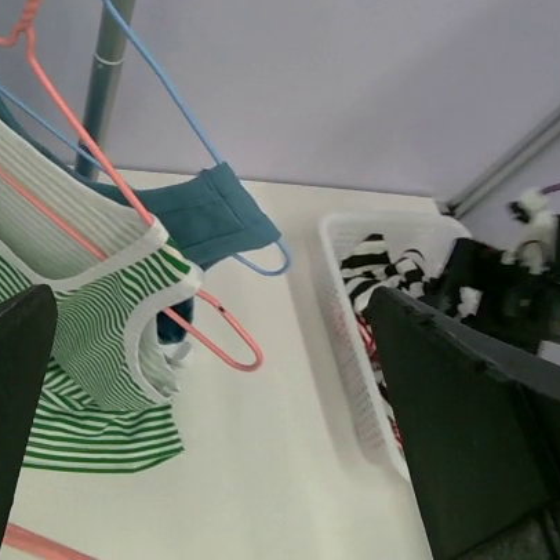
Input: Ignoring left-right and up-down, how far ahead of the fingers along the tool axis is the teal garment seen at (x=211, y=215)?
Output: About 16.7 cm.
